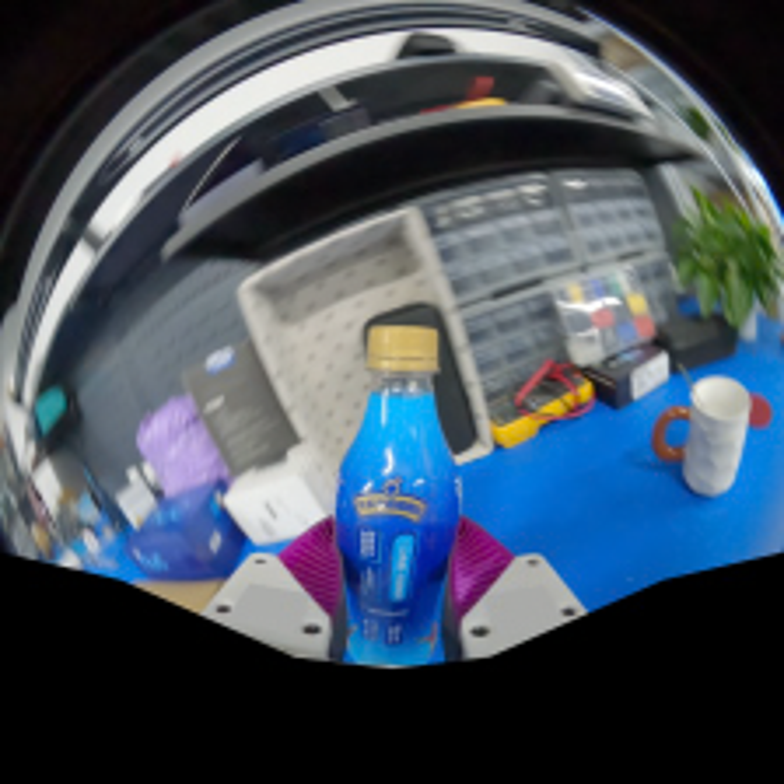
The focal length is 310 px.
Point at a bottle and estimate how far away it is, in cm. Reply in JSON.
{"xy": [397, 484], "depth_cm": 10.0}
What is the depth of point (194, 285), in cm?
59.7
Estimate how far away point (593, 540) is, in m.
0.207
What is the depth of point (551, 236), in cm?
40.5
